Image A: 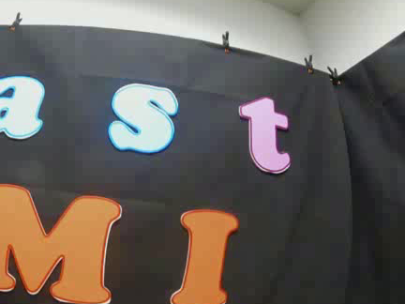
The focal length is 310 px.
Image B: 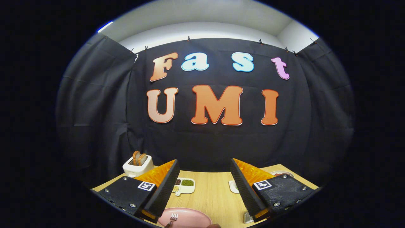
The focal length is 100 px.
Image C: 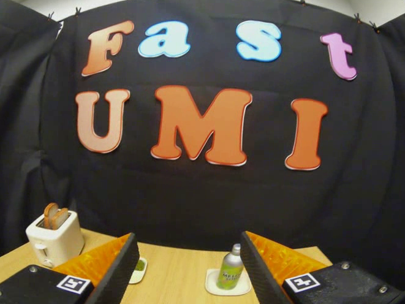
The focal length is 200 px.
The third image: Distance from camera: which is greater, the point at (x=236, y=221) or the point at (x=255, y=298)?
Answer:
point at (x=236, y=221)
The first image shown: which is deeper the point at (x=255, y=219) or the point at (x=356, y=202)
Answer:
point at (x=356, y=202)
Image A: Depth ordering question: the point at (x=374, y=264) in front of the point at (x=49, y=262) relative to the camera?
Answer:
no
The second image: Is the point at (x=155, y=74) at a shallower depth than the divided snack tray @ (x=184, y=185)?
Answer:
no
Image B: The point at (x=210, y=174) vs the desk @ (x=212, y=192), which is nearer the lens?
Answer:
desk @ (x=212, y=192)
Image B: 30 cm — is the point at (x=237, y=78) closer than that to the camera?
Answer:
no
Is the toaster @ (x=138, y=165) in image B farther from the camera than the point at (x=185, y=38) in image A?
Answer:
no
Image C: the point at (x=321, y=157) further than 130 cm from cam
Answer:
no
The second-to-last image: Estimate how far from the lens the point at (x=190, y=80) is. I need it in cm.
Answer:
74.4
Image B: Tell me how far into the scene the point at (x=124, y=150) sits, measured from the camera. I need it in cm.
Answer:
77.4
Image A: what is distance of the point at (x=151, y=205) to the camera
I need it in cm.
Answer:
74.9
